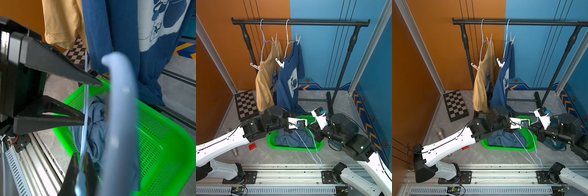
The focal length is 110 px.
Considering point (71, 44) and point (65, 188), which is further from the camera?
point (71, 44)

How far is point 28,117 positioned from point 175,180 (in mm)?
321

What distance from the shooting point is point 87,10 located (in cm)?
17.8

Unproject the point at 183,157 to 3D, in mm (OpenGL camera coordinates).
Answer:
(197, -130, -296)

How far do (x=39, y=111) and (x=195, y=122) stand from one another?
0.492 metres

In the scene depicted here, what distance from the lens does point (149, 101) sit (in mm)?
431

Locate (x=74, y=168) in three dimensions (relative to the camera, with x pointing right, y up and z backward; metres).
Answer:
(-0.017, -0.044, -0.074)

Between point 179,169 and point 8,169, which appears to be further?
point 8,169

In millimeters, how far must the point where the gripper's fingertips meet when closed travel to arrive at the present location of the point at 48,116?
51

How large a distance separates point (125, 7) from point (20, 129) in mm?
272

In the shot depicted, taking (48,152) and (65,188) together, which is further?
(48,152)

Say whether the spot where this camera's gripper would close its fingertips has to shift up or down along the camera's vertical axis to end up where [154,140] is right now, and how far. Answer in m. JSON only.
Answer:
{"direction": "down", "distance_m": 0.081}

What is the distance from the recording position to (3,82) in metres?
0.084

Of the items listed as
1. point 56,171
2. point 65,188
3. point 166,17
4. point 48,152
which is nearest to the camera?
point 65,188

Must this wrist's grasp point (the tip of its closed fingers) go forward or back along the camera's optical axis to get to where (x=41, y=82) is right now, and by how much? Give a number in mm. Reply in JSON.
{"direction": "forward", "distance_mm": 40}

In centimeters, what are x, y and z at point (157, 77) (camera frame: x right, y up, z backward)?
(24.8, 8.4, -51.8)

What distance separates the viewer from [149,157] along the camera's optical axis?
375 mm

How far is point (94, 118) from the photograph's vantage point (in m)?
0.379

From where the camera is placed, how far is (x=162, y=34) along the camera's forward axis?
38.4 centimetres

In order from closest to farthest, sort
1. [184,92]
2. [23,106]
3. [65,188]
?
[65,188] → [23,106] → [184,92]

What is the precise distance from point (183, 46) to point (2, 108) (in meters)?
0.722

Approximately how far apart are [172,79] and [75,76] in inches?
21.13

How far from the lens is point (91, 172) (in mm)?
72

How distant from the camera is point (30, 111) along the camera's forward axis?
10.8 centimetres

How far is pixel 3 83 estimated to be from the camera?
0.275 ft

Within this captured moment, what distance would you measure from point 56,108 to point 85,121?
48 mm

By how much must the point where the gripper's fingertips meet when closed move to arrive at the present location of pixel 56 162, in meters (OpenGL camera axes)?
(-0.147, -0.181, -0.311)
